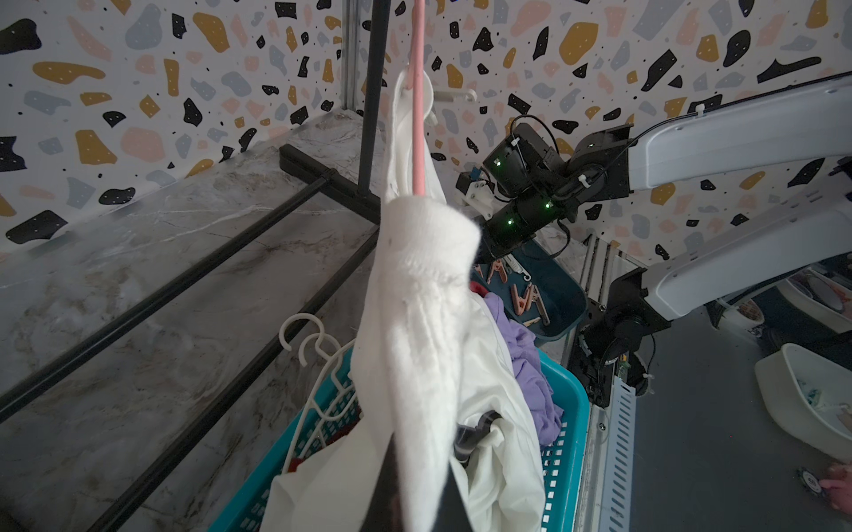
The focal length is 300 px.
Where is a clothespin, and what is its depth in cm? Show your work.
Pixel: (537, 294)
Edge pixels: (531, 285), (546, 325)
Apparent size = √((546 - 531)² + (325 - 285)²) = 43 px
Real size ≈ 7.5 cm
Distance from the camera = focal length × real size / apparent size = 300 × 7.5 / 43 = 52.3 cm
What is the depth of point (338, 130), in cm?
74.2
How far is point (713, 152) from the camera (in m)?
0.299
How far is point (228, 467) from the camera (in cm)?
32.3
